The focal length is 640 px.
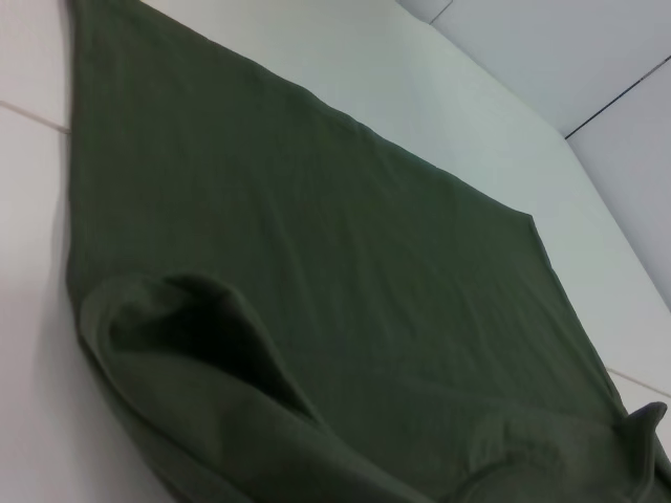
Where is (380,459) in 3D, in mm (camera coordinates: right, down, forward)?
(25, 99, 311)

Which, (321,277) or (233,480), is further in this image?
(321,277)

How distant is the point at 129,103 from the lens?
0.339m

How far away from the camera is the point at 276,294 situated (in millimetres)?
329

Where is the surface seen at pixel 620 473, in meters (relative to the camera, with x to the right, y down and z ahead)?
(0.219, 0.164, 0.485)

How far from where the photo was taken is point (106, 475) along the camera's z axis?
0.216 m

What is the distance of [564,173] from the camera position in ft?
3.235

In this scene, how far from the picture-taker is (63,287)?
248 mm

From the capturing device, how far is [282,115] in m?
0.448

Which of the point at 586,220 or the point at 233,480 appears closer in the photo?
the point at 233,480

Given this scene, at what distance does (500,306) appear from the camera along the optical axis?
0.516 meters

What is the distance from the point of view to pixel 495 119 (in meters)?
0.882

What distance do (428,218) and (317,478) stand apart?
29.6cm

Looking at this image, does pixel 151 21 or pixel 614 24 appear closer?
pixel 151 21

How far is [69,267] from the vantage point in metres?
0.253

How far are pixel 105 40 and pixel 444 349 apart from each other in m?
0.274

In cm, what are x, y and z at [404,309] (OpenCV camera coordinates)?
(4.9, 3.5, 40.9)

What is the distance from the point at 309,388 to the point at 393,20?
2.057 ft

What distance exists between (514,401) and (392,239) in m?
0.139

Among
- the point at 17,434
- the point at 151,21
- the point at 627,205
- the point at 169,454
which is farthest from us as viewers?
the point at 627,205

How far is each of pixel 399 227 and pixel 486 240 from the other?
13.7 centimetres

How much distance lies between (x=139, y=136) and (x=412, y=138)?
33.7cm

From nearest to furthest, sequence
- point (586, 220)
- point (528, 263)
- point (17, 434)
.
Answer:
point (17, 434)
point (528, 263)
point (586, 220)
